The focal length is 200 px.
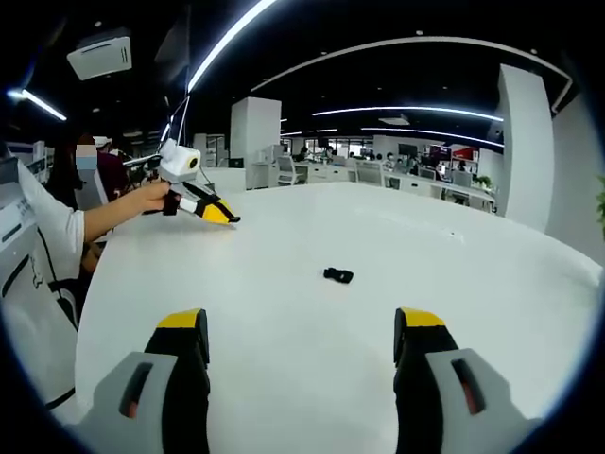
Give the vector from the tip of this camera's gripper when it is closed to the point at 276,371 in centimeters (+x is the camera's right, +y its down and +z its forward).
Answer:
(-2.9, 4.2, -2.1)

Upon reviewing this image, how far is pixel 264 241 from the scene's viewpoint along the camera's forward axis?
30.6 centimetres

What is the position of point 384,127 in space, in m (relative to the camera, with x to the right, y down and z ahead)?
(2.173, -2.606, 4.499)

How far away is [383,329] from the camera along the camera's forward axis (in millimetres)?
141

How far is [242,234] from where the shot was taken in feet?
1.091

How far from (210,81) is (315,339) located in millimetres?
4985

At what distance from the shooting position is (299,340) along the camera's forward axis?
0.444ft

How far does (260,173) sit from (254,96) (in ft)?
7.150

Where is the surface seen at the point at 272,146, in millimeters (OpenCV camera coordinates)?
(-657, -1770, 4162)

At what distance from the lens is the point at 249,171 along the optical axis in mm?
4731

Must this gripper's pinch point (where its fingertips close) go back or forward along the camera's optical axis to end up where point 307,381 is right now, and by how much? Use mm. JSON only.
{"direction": "back", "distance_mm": 28}

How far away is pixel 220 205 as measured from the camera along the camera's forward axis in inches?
14.55

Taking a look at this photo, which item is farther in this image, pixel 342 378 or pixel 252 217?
pixel 252 217

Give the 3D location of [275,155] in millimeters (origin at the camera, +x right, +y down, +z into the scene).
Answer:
(-582, -1529, 4141)

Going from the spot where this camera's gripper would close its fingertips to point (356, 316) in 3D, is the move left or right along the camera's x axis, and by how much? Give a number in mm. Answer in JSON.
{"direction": "right", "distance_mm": 37}

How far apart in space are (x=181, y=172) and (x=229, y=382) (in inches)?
13.88

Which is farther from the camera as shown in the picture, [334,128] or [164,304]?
[334,128]

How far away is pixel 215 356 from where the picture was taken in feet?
0.367

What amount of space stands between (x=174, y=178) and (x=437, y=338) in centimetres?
41.6

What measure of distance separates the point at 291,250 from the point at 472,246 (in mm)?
355

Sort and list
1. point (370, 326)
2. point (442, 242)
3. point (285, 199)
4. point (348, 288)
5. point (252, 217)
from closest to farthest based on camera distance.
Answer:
point (370, 326), point (348, 288), point (442, 242), point (252, 217), point (285, 199)

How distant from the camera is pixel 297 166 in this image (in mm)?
3618

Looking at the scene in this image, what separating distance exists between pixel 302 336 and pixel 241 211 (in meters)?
0.382

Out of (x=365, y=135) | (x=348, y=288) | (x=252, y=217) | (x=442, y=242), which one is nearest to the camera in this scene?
(x=348, y=288)

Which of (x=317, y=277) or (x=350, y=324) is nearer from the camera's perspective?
(x=350, y=324)

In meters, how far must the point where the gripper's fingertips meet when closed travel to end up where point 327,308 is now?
0.048

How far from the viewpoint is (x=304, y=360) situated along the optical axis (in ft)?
0.382
